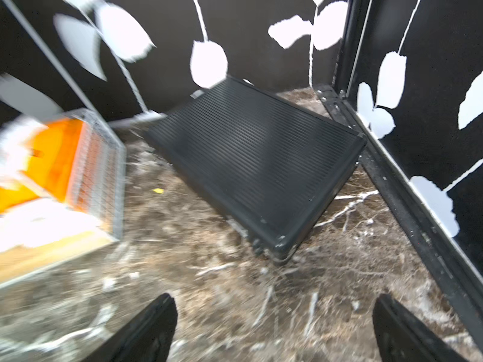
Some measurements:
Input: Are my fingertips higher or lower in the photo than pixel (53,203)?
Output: lower
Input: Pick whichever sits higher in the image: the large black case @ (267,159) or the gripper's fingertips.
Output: the large black case @ (267,159)
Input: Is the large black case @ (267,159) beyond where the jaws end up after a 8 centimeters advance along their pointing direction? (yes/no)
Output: yes
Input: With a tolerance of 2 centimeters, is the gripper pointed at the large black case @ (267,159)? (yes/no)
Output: yes
